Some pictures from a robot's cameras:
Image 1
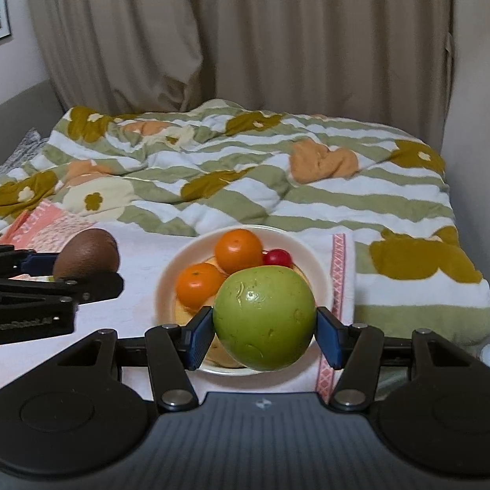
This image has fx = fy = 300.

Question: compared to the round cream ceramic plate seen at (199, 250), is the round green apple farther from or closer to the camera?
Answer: closer

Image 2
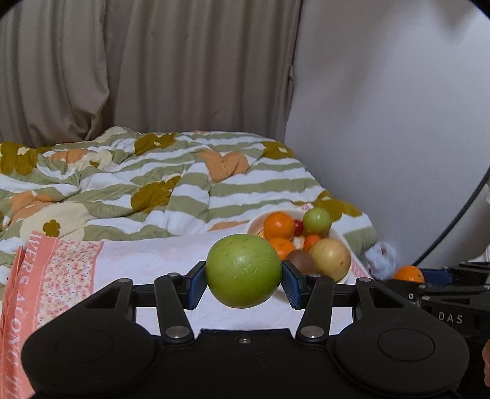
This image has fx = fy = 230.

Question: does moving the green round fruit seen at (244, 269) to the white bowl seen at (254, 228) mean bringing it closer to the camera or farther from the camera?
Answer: farther

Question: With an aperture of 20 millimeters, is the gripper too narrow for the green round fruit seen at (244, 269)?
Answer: yep

